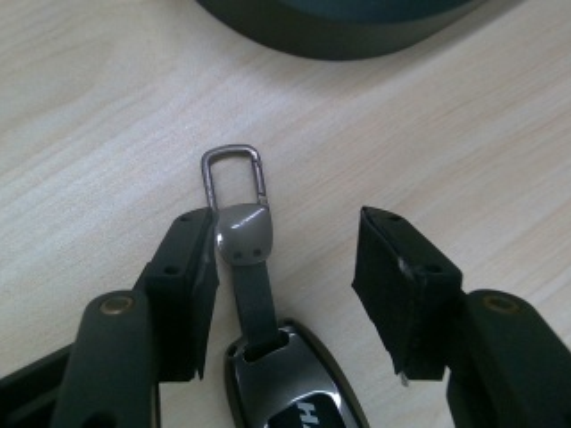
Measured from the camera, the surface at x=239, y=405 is 11.9 cm away.
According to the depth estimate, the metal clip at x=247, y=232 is 12.0 cm from the camera.
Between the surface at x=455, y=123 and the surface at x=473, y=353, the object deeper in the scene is the surface at x=455, y=123.
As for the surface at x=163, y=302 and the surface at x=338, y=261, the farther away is the surface at x=338, y=261.
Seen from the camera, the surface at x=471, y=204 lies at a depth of 16.1 cm.
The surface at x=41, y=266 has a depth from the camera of 12.5 cm.
